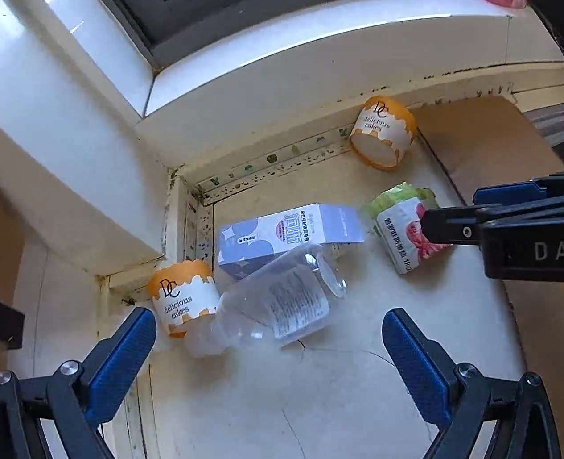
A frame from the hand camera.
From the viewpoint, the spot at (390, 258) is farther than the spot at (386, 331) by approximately 9.7 centimetres.
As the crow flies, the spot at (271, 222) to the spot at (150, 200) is 11.0 centimetres.
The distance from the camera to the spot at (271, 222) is 20.8 centimetres.
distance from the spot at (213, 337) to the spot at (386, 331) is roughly 13.2 centimetres
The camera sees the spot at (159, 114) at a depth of 21.5 centimetres.
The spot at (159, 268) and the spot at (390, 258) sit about 18.8 centimetres from each other.
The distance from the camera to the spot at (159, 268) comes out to 21.5 centimetres.
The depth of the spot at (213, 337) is 18.9 centimetres.
